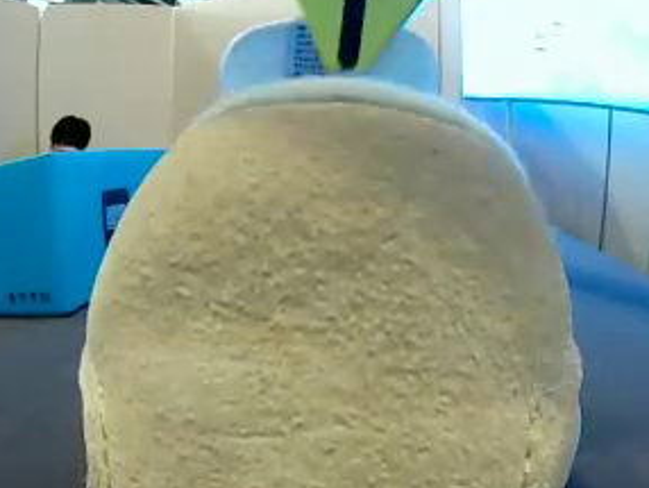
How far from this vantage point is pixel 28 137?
2162 millimetres

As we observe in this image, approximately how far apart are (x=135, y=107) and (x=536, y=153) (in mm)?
2141

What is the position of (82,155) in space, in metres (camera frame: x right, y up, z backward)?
(-0.217, 0.091, -0.397)

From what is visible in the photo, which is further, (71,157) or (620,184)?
(620,184)

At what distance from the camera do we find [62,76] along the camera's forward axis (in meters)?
2.251

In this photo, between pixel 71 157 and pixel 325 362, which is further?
pixel 71 157

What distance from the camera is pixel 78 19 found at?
7.332 ft

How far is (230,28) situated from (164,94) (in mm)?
553

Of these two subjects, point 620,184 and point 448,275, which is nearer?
point 448,275

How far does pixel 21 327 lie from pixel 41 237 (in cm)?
7.8

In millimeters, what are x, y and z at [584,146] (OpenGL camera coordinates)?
(1163, 507, -1953)

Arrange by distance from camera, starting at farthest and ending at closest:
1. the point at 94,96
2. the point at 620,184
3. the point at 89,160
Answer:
the point at 94,96 → the point at 620,184 → the point at 89,160

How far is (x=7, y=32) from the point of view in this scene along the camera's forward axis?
188.9 cm

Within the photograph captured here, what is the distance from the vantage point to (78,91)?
2331 millimetres

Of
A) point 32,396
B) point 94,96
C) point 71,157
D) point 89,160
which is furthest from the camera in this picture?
point 94,96

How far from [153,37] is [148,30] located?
54 millimetres

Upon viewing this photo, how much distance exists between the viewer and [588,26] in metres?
1.539

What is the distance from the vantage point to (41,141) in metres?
2.230

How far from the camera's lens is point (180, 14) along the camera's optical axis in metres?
2.641

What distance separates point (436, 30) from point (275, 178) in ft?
8.018

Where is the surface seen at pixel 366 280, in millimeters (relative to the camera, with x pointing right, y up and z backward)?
(5, -4, -55)

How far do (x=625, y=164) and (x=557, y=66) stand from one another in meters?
0.594

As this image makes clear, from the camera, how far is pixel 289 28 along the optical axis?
177 millimetres
